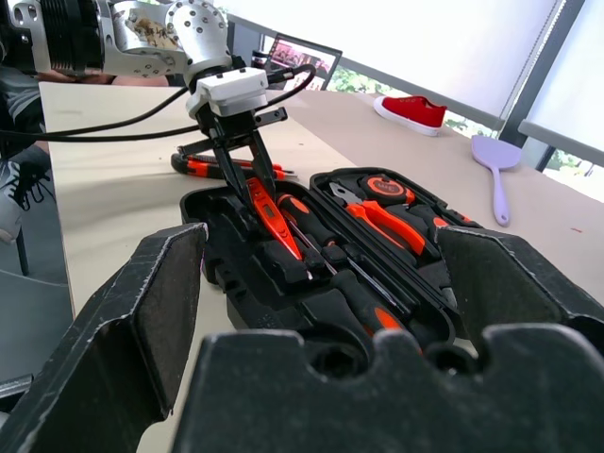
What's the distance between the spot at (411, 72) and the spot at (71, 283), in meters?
Best guess: 0.906 m.
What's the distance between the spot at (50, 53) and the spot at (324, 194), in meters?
Best guess: 0.268 m.
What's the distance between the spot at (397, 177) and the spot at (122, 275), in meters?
Best guess: 0.453 m.
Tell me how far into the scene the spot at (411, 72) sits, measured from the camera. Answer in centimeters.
The depth is 93.2 cm.
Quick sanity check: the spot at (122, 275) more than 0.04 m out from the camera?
yes
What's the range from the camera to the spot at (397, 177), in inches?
About 19.0 in.
